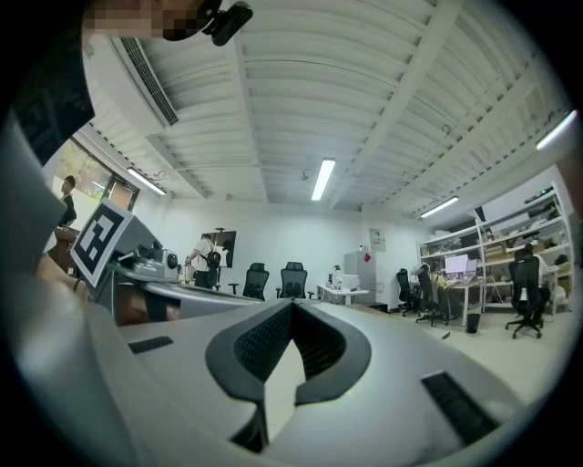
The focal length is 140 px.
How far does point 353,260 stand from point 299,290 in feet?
4.208

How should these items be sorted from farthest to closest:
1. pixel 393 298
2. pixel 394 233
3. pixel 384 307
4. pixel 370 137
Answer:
pixel 394 233 > pixel 393 298 > pixel 384 307 > pixel 370 137

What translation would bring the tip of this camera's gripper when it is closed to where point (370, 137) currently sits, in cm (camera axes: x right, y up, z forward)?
(108.6, 135.2, 143.5)

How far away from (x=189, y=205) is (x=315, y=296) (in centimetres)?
410.3

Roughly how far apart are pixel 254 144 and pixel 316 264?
263.0 centimetres

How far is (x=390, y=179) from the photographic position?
7.781 ft

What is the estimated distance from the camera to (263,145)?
6.344 ft

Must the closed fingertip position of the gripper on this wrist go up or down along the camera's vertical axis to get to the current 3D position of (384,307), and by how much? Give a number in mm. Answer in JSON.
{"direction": "down", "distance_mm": 1248}

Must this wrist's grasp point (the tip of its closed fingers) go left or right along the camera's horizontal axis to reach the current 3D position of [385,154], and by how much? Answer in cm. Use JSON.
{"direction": "right", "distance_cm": 152.5}

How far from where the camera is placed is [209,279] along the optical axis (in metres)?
1.809

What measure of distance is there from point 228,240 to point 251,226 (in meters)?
0.864

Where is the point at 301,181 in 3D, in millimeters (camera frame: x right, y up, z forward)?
(177, 1046, 2791)

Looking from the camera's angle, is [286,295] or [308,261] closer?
[286,295]

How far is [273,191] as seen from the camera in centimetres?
328.0

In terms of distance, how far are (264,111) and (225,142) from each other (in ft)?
2.842

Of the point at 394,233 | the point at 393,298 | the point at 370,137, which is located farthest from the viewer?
the point at 394,233

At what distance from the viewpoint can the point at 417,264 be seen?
6.541 ft

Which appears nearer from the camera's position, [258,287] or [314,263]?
[258,287]

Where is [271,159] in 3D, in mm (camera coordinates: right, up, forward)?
(-380, 1254, 2232)

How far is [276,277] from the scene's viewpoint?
2.940 metres

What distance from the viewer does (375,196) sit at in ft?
10.050

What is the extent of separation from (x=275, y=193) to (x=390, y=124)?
273.5cm

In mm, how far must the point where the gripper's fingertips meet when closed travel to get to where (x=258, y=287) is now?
2590

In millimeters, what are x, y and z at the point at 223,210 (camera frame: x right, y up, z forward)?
(-1807, 535, 3351)

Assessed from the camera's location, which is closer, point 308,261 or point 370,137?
point 370,137

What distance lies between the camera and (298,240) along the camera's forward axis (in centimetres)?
319.7

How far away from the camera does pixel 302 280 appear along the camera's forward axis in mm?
2504
